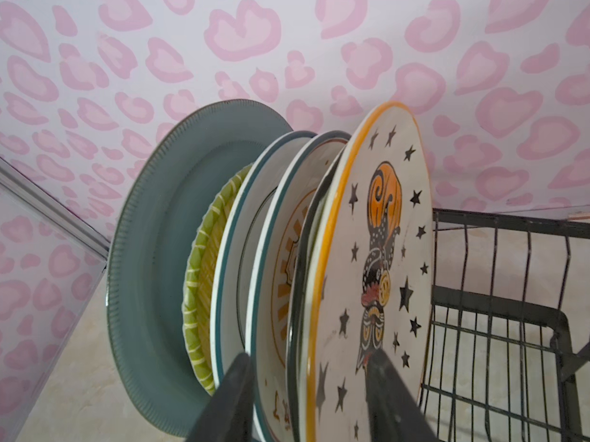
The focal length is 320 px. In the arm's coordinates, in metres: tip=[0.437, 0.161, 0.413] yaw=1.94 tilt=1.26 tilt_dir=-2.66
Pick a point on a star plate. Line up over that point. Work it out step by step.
Star plate: pixel (386, 245)
Going straight down, the gripper lands at: (317, 383)
Error right in the image ~ 0.027 m
Error up in the image ~ 0.101 m
Image right, in the arm's axes = (cos(yaw), sin(yaw)) = (cos(1.94), sin(1.94)) = (-0.361, 0.933)
Image up, in the arm's axes = (-sin(yaw), cos(yaw)) = (-0.933, -0.361)
Move = error right * image right + error up * image up = 0.027 * (-0.361, 0.933) + 0.101 * (-0.933, -0.361) = (-0.104, -0.011) m
Goal = tip + move = (0.437, 0.161) + (-0.104, -0.011) = (0.333, 0.150) m
Length of the move = sqrt((-0.104)**2 + (-0.011)**2) = 0.105 m
Lined up before moving (within 0.02 m)? 0.105 >= 0.02, so no
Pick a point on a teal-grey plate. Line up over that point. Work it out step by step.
Teal-grey plate: pixel (157, 269)
Going straight down, the gripper lands at: (317, 383)
Error right in the image ~ -0.097 m
Error up in the image ~ 0.068 m
Image right, in the arm's axes = (cos(yaw), sin(yaw)) = (cos(1.94), sin(1.94)) = (-0.361, 0.933)
Image up, in the arm's axes = (-sin(yaw), cos(yaw)) = (-0.933, -0.361)
Move = error right * image right + error up * image up = -0.097 * (-0.361, 0.933) + 0.068 * (-0.933, -0.361) = (-0.028, -0.115) m
Goal = tip + move = (0.437, 0.161) + (-0.028, -0.115) = (0.409, 0.046) m
Length of the move = sqrt((-0.028)**2 + (-0.115)**2) = 0.118 m
Lined up before moving (within 0.02 m)? 0.118 >= 0.02, so no
